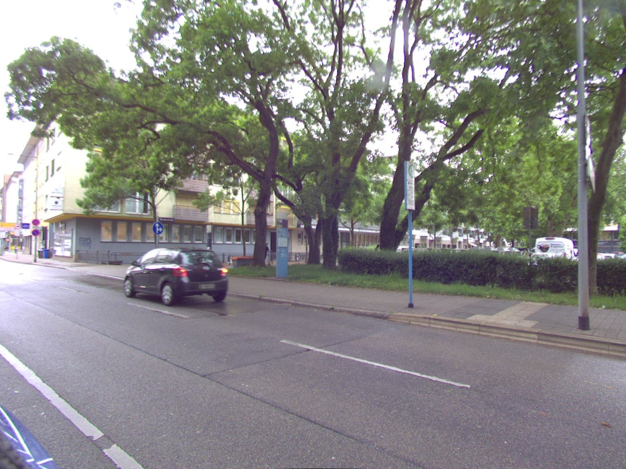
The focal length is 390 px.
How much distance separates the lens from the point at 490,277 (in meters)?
13.7

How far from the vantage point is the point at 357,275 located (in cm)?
1502

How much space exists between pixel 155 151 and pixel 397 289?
18436mm

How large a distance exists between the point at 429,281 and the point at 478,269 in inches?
73.1

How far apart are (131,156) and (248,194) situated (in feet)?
55.9

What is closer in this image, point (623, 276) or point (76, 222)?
point (623, 276)

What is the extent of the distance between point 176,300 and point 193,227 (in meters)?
32.4

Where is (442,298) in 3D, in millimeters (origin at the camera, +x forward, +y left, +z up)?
(10708, -3592, -1711)

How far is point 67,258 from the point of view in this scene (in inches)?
1375

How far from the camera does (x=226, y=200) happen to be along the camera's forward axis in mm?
37484

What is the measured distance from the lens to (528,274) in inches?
505

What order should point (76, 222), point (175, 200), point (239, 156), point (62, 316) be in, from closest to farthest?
point (62, 316), point (239, 156), point (76, 222), point (175, 200)

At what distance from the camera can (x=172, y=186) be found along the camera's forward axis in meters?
26.4

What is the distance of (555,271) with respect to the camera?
1211cm

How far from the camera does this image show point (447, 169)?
64.8 feet

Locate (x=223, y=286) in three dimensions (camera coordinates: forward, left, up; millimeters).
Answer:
(10027, 2263, -1297)

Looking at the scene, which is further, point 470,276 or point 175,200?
point 175,200

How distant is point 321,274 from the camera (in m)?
15.9

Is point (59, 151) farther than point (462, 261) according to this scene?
Yes

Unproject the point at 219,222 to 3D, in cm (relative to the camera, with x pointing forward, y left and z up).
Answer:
(4197, 995, 121)

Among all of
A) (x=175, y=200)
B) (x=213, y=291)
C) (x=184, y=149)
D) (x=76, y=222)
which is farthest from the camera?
(x=175, y=200)

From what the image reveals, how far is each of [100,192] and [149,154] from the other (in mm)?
4434

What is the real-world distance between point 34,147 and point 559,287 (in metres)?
66.2
